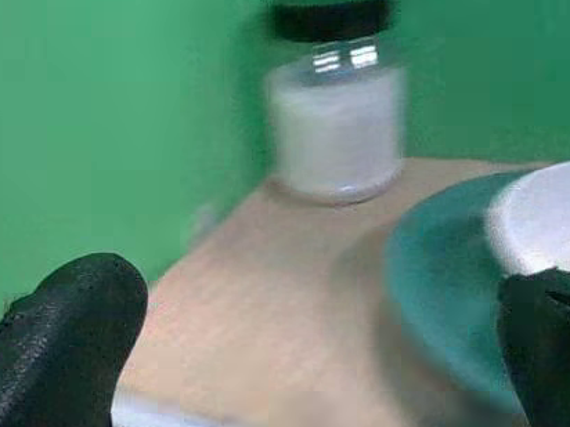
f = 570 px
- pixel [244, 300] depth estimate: 346mm
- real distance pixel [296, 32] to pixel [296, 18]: 9mm
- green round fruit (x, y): Green round fruit not visible
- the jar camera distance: 397mm
